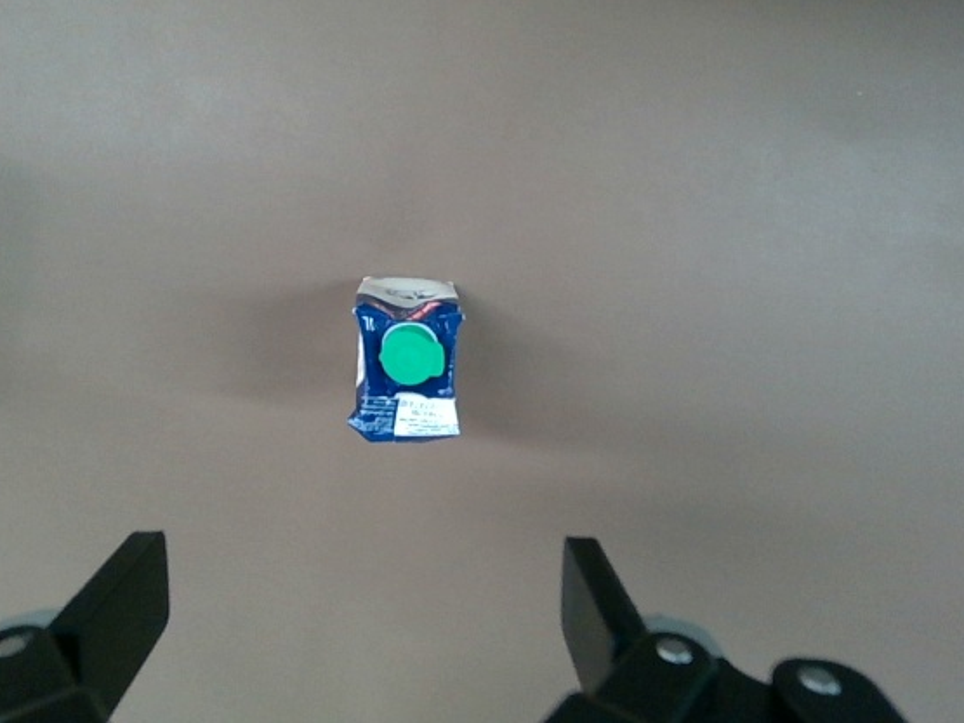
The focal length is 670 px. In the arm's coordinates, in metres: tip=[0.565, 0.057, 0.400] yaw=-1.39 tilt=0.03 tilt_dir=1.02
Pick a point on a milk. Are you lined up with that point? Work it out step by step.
Milk: at (409, 384)
Where the gripper would land: (400, 381)
Gap right in the picture: about 0.005 m
Gap up in the picture: about -0.002 m
Picture right, in the arm's axes = (cos(yaw), sin(yaw)) = (cos(-1.39), sin(-1.39)) = (0.180, -0.984)
Picture up, in the arm's axes = (-sin(yaw), cos(yaw)) = (0.984, 0.180)
Move = gap right * picture right + gap up * picture up = 0.005 * (0.180, -0.984) + (-0.002) * (0.984, 0.180) = (-0.001, -0.005) m
New position = tip + move = (0.565, 0.057) + (-0.001, -0.005) = (0.564, 0.052) m
Length of the move = sqrt((-0.001)^2 + (-0.005)^2) = 0.005 m
Lined up (within 0.02 m)? 0.005 < 0.02, so yes
